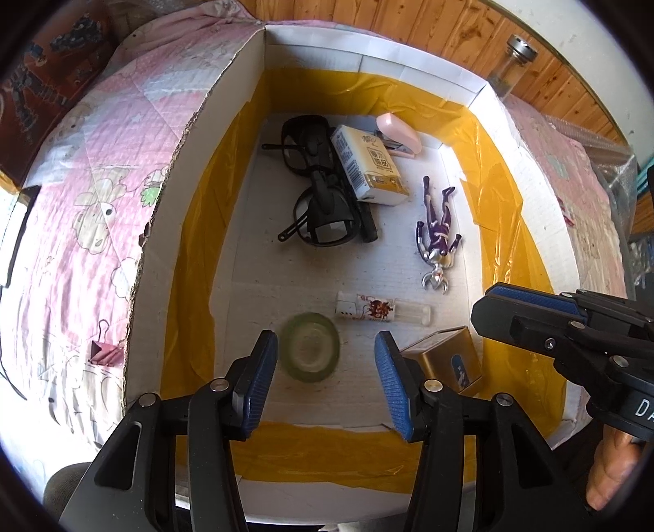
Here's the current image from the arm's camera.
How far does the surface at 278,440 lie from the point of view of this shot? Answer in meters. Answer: 0.129 meters
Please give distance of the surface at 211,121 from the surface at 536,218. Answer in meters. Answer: 0.224 meters
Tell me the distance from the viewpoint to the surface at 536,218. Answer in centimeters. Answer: 13.6 centimeters
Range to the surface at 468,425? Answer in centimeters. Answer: 6.2 centimeters
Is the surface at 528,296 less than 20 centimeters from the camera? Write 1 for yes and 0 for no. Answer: 1
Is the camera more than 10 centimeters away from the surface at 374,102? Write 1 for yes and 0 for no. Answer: 1
